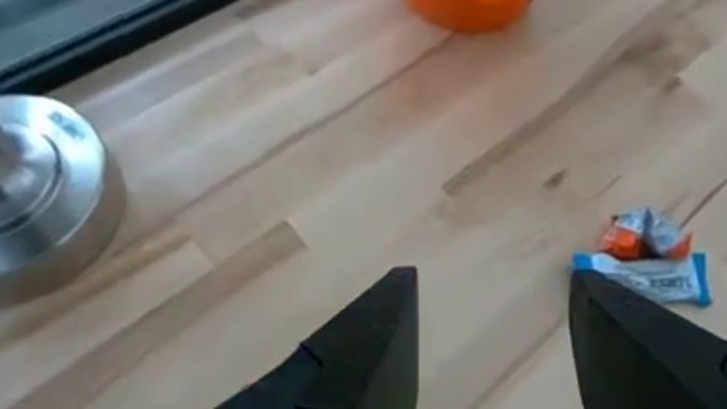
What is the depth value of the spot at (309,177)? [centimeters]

43.0

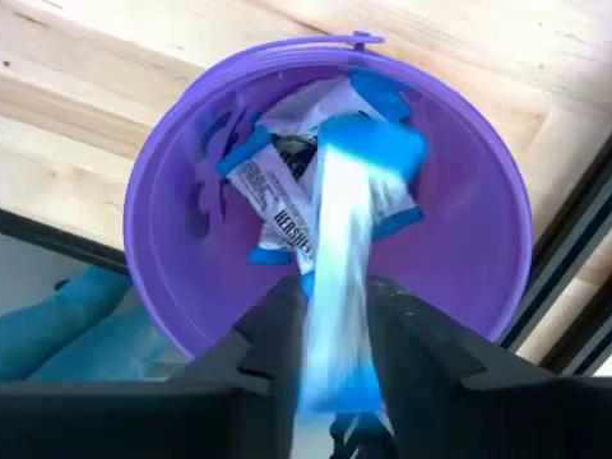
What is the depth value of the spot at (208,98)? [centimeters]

13.1

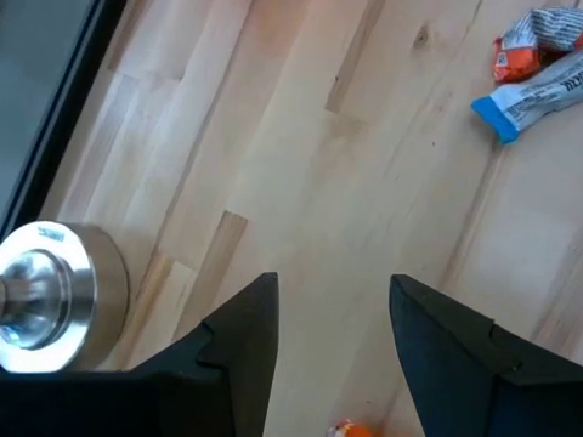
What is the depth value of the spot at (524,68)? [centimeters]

22.3

